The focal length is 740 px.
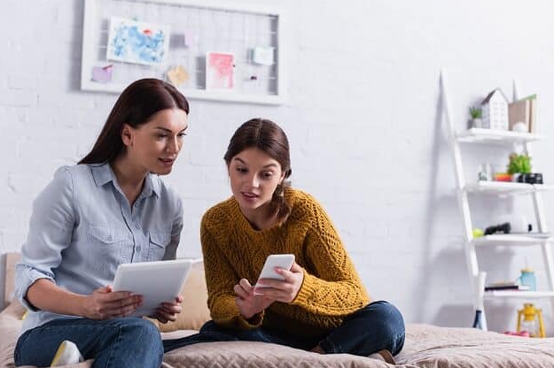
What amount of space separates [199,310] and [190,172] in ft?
2.42

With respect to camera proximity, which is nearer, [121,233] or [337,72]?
[121,233]

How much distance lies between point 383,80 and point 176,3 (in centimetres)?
101

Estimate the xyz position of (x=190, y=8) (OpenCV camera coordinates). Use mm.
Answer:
(-371, -752, 3148)

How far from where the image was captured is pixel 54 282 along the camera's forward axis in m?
1.55

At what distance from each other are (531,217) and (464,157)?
0.46m

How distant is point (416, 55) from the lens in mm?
3473

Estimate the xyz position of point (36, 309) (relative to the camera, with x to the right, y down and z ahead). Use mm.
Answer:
(-504, 263, 1547)

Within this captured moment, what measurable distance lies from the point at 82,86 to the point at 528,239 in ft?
6.71

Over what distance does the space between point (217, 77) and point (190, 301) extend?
105cm

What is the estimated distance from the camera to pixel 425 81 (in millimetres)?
3476

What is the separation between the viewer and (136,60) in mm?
3049

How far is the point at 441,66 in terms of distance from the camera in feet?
11.5

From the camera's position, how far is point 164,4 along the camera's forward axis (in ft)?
10.2

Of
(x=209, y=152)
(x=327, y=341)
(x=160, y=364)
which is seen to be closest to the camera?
(x=160, y=364)

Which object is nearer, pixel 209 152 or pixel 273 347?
pixel 273 347

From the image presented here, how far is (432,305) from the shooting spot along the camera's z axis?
11.1 ft

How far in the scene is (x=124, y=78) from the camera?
9.97ft

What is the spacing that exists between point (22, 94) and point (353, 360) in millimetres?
1972

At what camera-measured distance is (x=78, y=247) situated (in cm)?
162

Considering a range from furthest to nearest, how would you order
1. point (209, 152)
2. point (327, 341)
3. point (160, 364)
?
point (209, 152), point (327, 341), point (160, 364)

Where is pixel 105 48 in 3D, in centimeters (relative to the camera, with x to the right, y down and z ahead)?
(-70, -56, 303)
